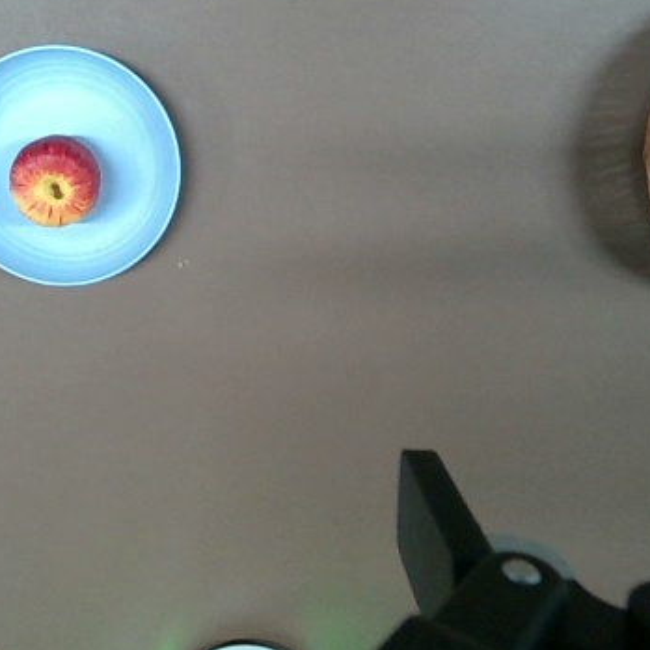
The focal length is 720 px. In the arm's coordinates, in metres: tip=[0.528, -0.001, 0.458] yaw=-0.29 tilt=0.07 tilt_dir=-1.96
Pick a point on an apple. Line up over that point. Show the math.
Apple: pixel (54, 177)
Where the gripper would land: (225, 206)
Error right in the picture: about -0.128 m
Error up in the picture: about 0.034 m
Picture right, in the arm's axes = (cos(yaw), sin(yaw)) = (cos(-0.29), sin(-0.29)) = (0.958, -0.286)
Picture up, in the arm's axes = (-sin(yaw), cos(yaw)) = (0.286, 0.958)
Move = error right * picture right + error up * picture up = -0.128 * (0.958, -0.286) + 0.034 * (0.286, 0.958) = (-0.113, 0.069) m
Target = tip + move = (0.528, -0.001) + (-0.113, 0.069) = (0.415, 0.068) m
Distance to move = sqrt((-0.113)^2 + 0.069^2) = 0.132 m
Lined up before the move (within 0.02 m)? 0.132 >= 0.02, so no
